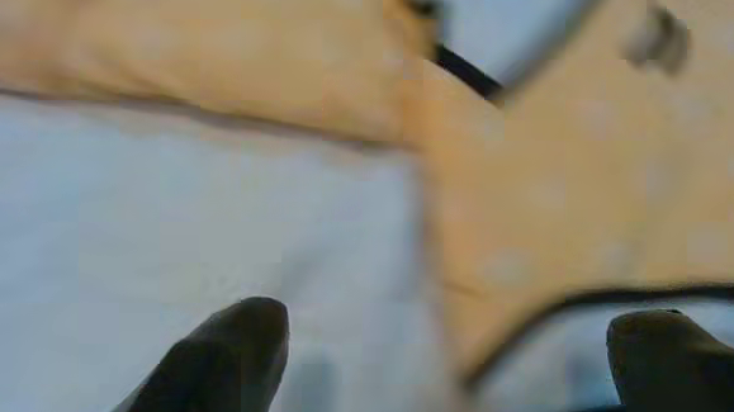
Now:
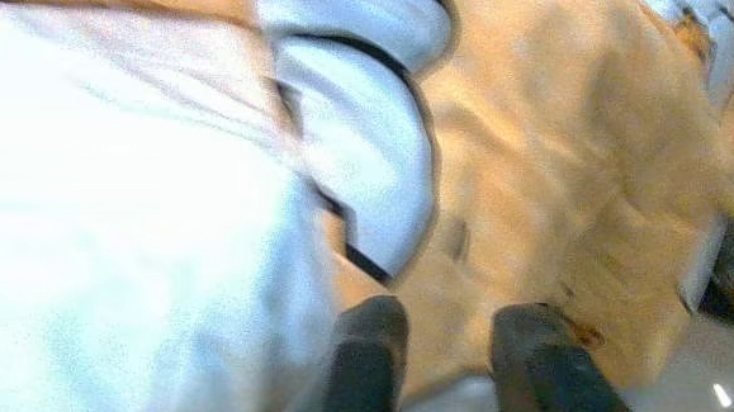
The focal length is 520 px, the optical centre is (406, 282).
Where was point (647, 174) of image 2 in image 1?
out of view
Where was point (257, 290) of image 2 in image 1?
out of view
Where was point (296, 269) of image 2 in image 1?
out of view
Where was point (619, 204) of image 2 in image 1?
out of view
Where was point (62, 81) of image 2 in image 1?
out of view
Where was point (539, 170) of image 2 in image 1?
out of view
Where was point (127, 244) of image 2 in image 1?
out of view
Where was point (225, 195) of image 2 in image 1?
out of view
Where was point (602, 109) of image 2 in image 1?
out of view
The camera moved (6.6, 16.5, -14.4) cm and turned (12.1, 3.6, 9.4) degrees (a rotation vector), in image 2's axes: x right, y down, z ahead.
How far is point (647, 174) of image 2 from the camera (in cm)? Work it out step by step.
In image 1: out of view, so can't triangulate
Depth by eye ≈ 33.5 cm
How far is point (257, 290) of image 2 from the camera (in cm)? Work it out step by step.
In image 1: out of view, so can't triangulate
Depth by eye ≈ 20.8 cm
